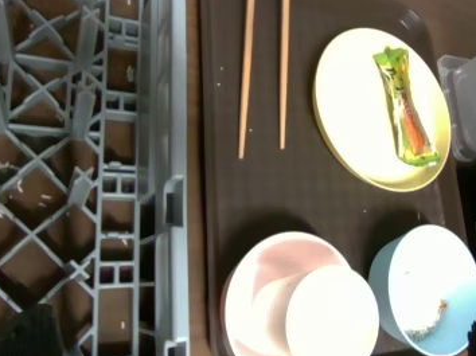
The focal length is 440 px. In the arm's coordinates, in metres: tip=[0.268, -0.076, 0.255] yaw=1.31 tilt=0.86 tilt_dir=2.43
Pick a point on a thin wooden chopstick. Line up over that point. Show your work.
Thin wooden chopstick: pixel (244, 112)
Going straight down, the gripper lands at: (102, 312)
Error right in the picture ≈ 0.104 m
Error up in the picture ≈ 0.179 m
Picture right, in the arm's axes = (cos(yaw), sin(yaw)) = (cos(1.31), sin(1.31)) = (0.258, 0.966)
Picture up, in the arm's axes = (-sin(yaw), cos(yaw)) = (-0.966, 0.258)
Move = error right × picture right + error up × picture up = 0.104 × (0.258, 0.966) + 0.179 × (-0.966, 0.258) = (-0.146, 0.147) m
Target = tip + move = (0.268, -0.076) + (-0.146, 0.147) = (0.122, 0.071) m
Distance to move = √((-0.146)² + 0.147²) = 0.207 m
Lined up before the move (within 0.02 m)? 0.207 ≥ 0.02, so no
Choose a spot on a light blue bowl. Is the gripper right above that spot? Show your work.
Light blue bowl: pixel (429, 250)
Going straight down, the gripper lands at: (102, 312)
Error right in the picture ≈ 0.303 m
Error up in the picture ≈ 0.062 m
Picture right, in the arm's axes = (cos(yaw), sin(yaw)) = (cos(1.31), sin(1.31)) = (0.258, 0.966)
Picture up, in the arm's axes = (-sin(yaw), cos(yaw)) = (-0.966, 0.258)
Move = error right × picture right + error up × picture up = 0.303 × (0.258, 0.966) + 0.062 × (-0.966, 0.258) = (0.018, 0.309) m
Target = tip + move = (0.268, -0.076) + (0.018, 0.309) = (0.286, 0.233) m
Distance to move = √(0.018² + 0.309²) = 0.310 m
Lined up (within 0.02 m)? 0.310 ≥ 0.02, so no
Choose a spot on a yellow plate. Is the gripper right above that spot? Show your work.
Yellow plate: pixel (351, 114)
Going straight down, the gripper lands at: (102, 312)
Error right in the picture ≈ 0.229 m
Error up in the picture ≈ 0.204 m
Picture right, in the arm's axes = (cos(yaw), sin(yaw)) = (cos(1.31), sin(1.31)) = (0.258, 0.966)
Picture up, in the arm's axes = (-sin(yaw), cos(yaw)) = (-0.966, 0.258)
Move = error right × picture right + error up × picture up = 0.229 × (0.258, 0.966) + 0.204 × (-0.966, 0.258) = (-0.138, 0.274) m
Target = tip + move = (0.268, -0.076) + (-0.138, 0.274) = (0.130, 0.198) m
Distance to move = √((-0.138)² + 0.274²) = 0.307 m
Lined up (within 0.02 m)? 0.307 ≥ 0.02, so no
